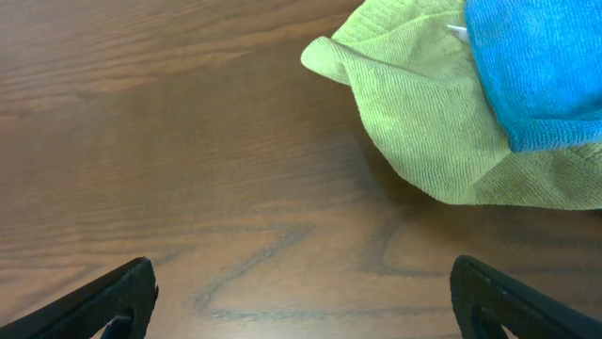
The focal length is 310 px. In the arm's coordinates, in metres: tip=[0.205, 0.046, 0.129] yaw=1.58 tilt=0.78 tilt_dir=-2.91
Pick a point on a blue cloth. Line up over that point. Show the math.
Blue cloth: pixel (536, 38)
Going straight down, the gripper lands at: (340, 275)
Gap right in the image ≈ 0.135 m
Gap up in the image ≈ 0.144 m
Image right, in the arm's axes = (cos(yaw), sin(yaw)) = (cos(1.58), sin(1.58)) = (-0.009, 1.000)
Image up, in the arm's axes = (-sin(yaw), cos(yaw)) = (-1.000, -0.009)
Move = gap right × image right + gap up × image up = 0.135 × (-0.009, 1.000) + 0.144 × (-1.000, -0.009) = (-0.145, 0.134) m
Goal = tip + move = (0.205, 0.046) + (-0.145, 0.134) = (0.060, 0.180) m
Length of the move = √((-0.145)² + 0.134²) = 0.197 m
Lined up already (within 0.02 m)? 0.197 ≥ 0.02, so no
